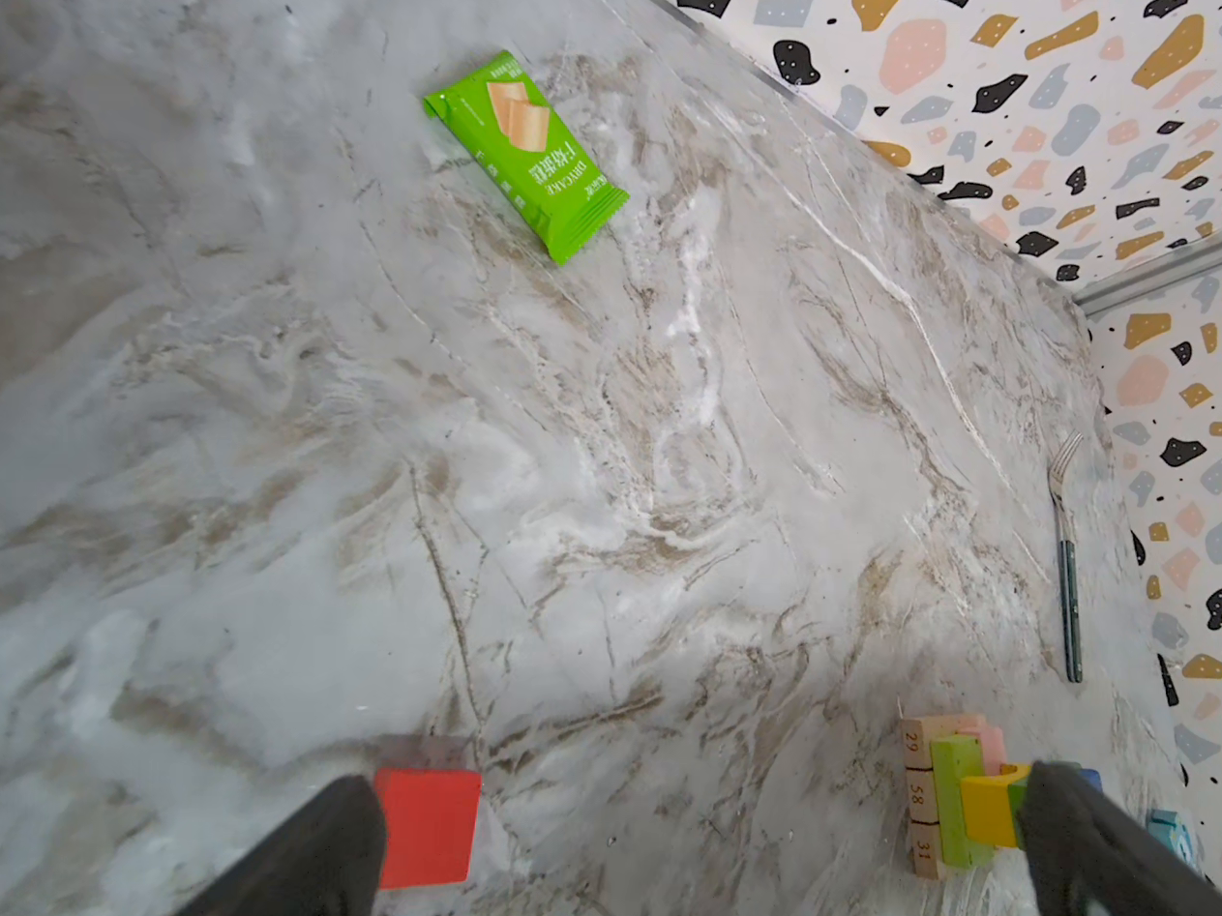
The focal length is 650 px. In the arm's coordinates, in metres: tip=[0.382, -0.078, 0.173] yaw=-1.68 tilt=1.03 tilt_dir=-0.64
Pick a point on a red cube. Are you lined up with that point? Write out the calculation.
Red cube: at (431, 801)
Where the gripper would land if lowered straight down: (374, 763)
Offset right in the picture: about 0.015 m
Offset up in the picture: about -0.010 m
Picture right, in the arm's axes = (cos(yaw), sin(yaw)) = (cos(-1.68), sin(-1.68)) = (-0.109, -0.994)
Picture up, in the arm's axes = (-sin(yaw), cos(yaw)) = (0.994, -0.109)
Move = offset right * picture right + offset up * picture up = 0.015 * (-0.109, -0.994) + (-0.010) * (0.994, -0.109) = (-0.012, -0.014) m
Target = tip + move = (0.382, -0.078) + (-0.012, -0.014) = (0.370, -0.092) m
Length of the move = sqrt((-0.012)^2 + (-0.014)^2) = 0.018 m
Lined up (within 0.02 m)? 0.018 < 0.02, so yes
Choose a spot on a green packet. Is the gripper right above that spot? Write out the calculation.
Green packet: at (495, 111)
Where the gripper would land if lowered straight down: (374, 763)
Offset right in the picture: about 0.004 m
Offset up in the picture: about 0.242 m
Picture right, in the arm's axes = (cos(yaw), sin(yaw)) = (cos(-1.68), sin(-1.68)) = (-0.109, -0.994)
Picture up, in the arm's axes = (-sin(yaw), cos(yaw)) = (0.994, -0.109)
Move = offset right * picture right + offset up * picture up = 0.004 * (-0.109, -0.994) + 0.242 * (0.994, -0.109) = (0.240, -0.030) m
Target = tip + move = (0.382, -0.078) + (0.240, -0.030) = (0.622, -0.108) m
Length of the move = sqrt(0.240^2 + (-0.030)^2) = 0.242 m
Lined up (within 0.02 m)? 0.242 >= 0.02, so no
